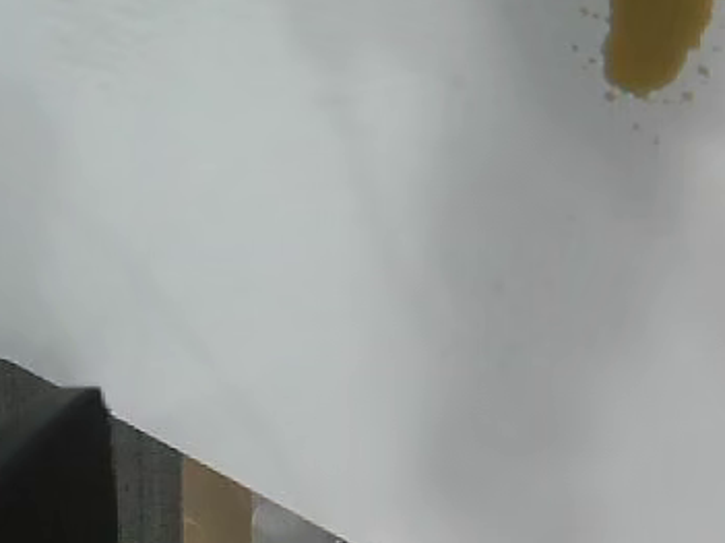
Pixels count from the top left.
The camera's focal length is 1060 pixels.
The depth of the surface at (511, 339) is 13 in.
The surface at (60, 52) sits 17 in from the camera.
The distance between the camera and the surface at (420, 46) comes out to 13 in.
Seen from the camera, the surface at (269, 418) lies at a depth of 16 in.
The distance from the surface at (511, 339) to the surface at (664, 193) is 3 in.
